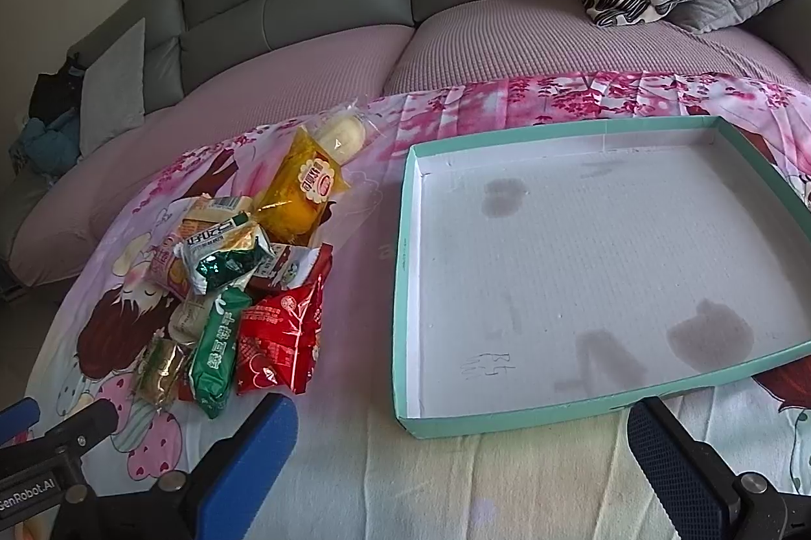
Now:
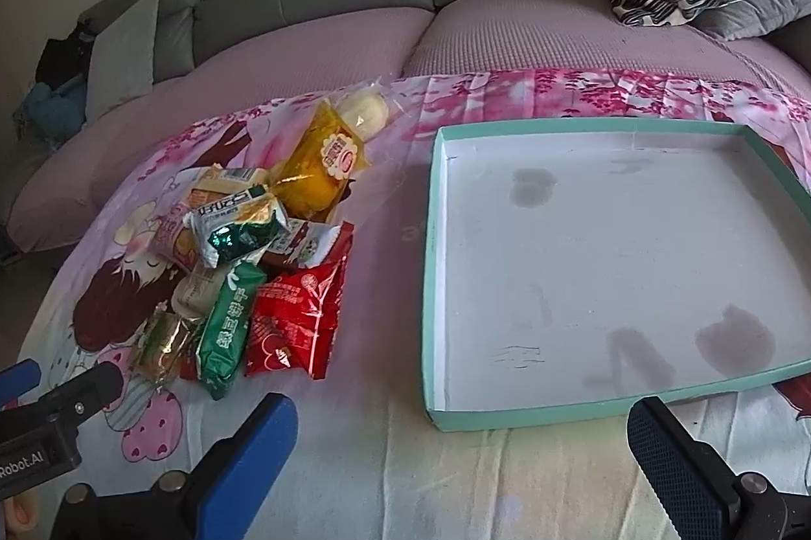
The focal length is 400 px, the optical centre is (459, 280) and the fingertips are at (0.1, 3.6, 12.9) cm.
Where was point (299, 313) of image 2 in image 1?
[280, 333]
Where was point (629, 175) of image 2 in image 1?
[601, 177]
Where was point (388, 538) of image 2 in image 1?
out of view
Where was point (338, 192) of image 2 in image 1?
[318, 215]
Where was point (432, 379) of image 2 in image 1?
[404, 390]
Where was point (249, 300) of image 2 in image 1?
[235, 323]
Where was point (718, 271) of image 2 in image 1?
[691, 267]
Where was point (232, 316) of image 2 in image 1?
[221, 339]
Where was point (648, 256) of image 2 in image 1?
[619, 257]
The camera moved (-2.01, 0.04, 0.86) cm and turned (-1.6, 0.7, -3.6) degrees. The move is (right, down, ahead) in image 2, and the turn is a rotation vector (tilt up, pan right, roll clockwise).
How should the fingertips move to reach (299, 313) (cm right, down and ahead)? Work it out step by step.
In image 1: (280, 333)
Lens distortion: too large to triangulate
Depth by eye ≈ 19.5 cm
Right of the camera ≈ -8.3 cm
Down from the camera ≈ 1.7 cm
From the fingertips = (right, down, depth) − fingertips = (-8.3, 1.7, 19.5) − (0.1, 3.6, 12.9) = (-8.4, -1.9, 6.6) cm
If I closed now, would that point be between the fingertips? no
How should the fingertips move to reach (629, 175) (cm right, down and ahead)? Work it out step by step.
In image 1: (601, 177)
Lens distortion: too large to triangulate
Depth by eye ≈ 28.9 cm
Right of the camera ≈ 13.5 cm
Down from the camera ≈ -8.4 cm
From the fingertips = (right, down, depth) − fingertips = (13.5, -8.4, 28.9) − (0.1, 3.6, 12.9) = (13.4, -12.0, 16.0) cm
If I closed now, would that point be between the fingertips? no
